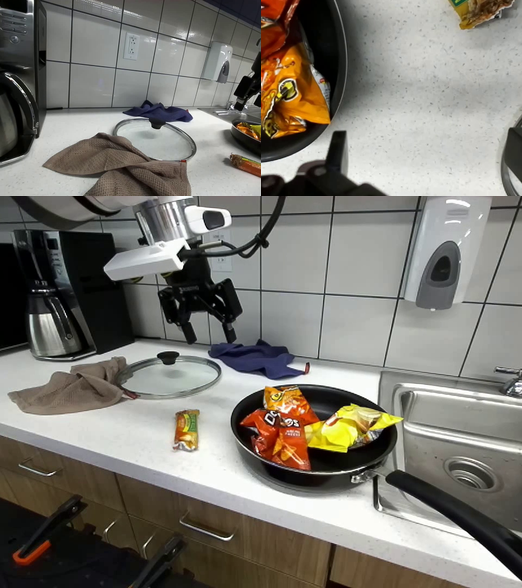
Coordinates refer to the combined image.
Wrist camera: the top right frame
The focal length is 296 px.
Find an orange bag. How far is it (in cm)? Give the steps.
Pixel: (300, 91)
Endpoints: (269, 56), (304, 130)
Span in pixels = sqrt((304 - 269)^2 + (130 - 56)^2) = 82 px
True span: about 8.0 cm
Depth = focal length * true span / span in pixels = 296 * 8.0 / 82 = 28.9 cm
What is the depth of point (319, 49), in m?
0.287
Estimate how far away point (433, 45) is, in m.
0.298
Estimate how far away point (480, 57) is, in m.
0.296
